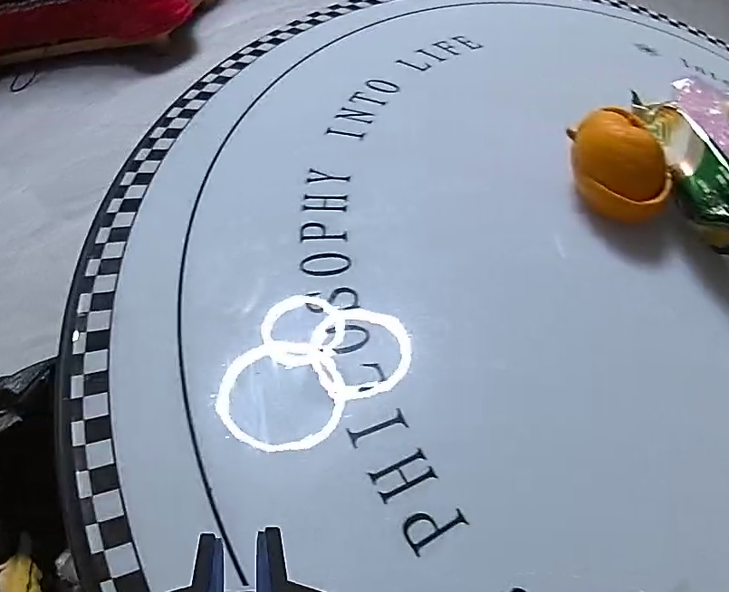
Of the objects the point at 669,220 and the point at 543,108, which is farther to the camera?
the point at 543,108

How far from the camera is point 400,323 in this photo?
246mm

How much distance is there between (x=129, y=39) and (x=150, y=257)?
4.118 feet

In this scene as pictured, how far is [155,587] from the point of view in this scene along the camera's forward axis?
6.72 inches

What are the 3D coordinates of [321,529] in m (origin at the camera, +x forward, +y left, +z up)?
(0.188, 0.014, -0.084)

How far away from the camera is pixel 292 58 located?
403mm

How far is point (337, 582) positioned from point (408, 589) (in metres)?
0.026

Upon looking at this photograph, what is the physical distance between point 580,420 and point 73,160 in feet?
3.724

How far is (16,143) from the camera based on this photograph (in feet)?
3.693

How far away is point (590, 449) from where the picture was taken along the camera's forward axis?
0.688 feet

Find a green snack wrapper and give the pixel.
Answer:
(712, 192)

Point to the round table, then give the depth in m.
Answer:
(558, 491), 0.198 m

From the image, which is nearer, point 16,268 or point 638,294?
point 638,294

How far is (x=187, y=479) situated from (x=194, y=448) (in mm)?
13

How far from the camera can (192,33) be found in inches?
55.30

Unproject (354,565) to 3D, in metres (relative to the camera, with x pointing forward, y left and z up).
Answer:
(0.180, 0.001, -0.094)

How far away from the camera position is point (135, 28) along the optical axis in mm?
1189

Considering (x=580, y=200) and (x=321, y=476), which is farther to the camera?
(x=580, y=200)

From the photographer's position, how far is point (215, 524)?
188 millimetres

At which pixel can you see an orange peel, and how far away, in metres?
[621, 165], 0.262 metres
